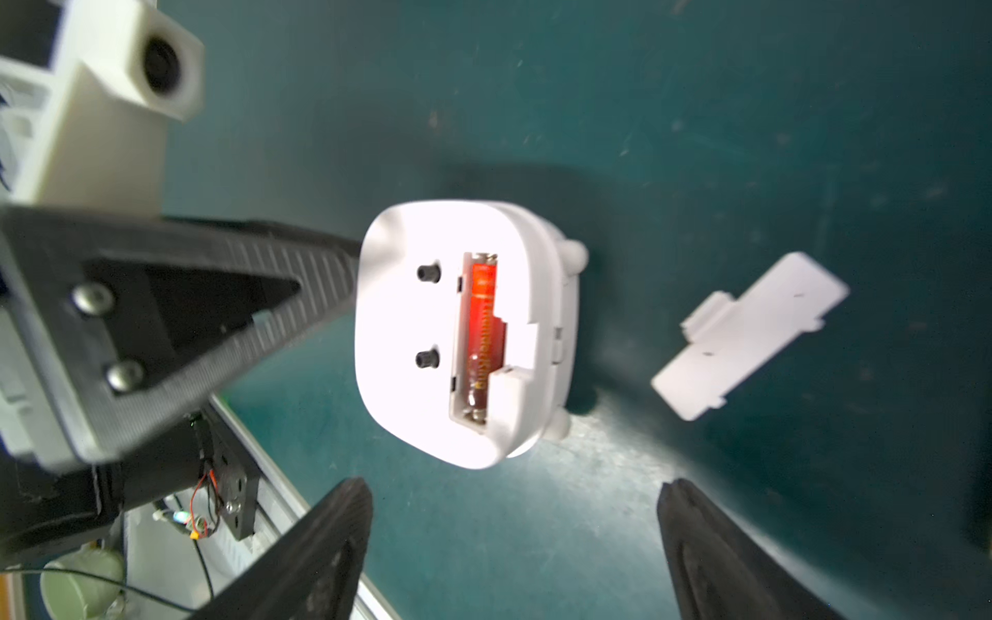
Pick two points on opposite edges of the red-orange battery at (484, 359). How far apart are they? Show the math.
Real span ≈ 5.5 cm
Edges: (481, 423), (490, 255)
Span in the image = √((490 − 481)² + (423 − 255)²) = 168 px
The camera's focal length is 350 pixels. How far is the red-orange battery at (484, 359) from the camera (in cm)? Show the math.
Distance = focal length × real span ÷ span in the image = 350 × 5.5 ÷ 168 = 11.5 cm
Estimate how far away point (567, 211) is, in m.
0.144
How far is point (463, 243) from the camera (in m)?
0.119
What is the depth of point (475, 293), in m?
0.121
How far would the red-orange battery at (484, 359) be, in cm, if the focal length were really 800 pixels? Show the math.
Distance = focal length × real span ÷ span in the image = 800 × 5.5 ÷ 168 = 26.2 cm
